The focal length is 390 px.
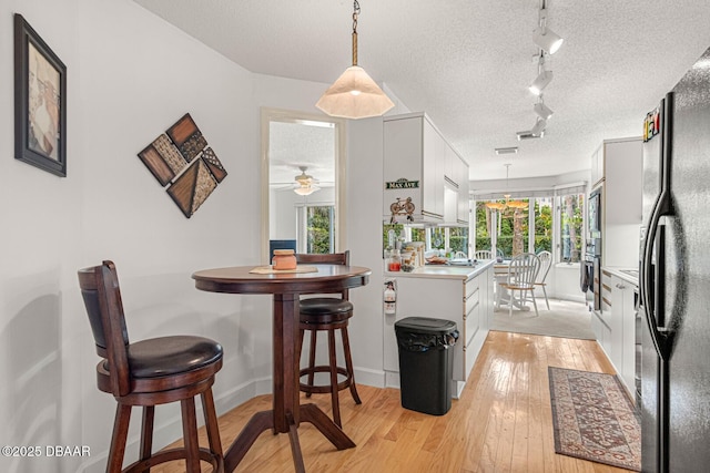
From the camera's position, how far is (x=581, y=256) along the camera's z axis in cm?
680

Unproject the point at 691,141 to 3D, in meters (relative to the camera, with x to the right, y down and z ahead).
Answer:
(0.94, -0.27, 1.09)

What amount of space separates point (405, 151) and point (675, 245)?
204 cm

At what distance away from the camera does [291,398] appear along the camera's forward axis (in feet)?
6.36

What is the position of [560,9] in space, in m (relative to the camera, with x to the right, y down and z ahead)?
(1.11, -1.23, 2.10)

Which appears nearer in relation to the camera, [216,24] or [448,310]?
[216,24]

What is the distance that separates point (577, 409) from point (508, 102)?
2.59 meters

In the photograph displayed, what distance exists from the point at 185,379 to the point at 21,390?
554 millimetres

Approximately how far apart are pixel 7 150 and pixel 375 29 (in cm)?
188

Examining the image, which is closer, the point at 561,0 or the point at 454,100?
the point at 561,0

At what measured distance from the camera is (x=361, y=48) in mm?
2541

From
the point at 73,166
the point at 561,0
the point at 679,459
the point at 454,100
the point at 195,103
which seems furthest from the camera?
the point at 454,100

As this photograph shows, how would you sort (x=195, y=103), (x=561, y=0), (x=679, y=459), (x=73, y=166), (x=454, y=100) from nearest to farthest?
(x=679, y=459) < (x=73, y=166) < (x=561, y=0) < (x=195, y=103) < (x=454, y=100)

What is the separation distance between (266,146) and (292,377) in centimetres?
176

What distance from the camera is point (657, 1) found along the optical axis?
2043mm

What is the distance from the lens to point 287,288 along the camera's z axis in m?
1.61

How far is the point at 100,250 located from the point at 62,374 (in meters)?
0.56

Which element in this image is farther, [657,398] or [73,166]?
[73,166]

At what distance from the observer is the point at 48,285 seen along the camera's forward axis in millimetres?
1519

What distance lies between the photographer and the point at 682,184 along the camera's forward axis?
113cm

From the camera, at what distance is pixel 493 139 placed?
494cm

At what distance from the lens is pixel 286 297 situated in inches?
74.5

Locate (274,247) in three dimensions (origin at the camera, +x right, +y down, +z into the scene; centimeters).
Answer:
(-103, 14, 501)
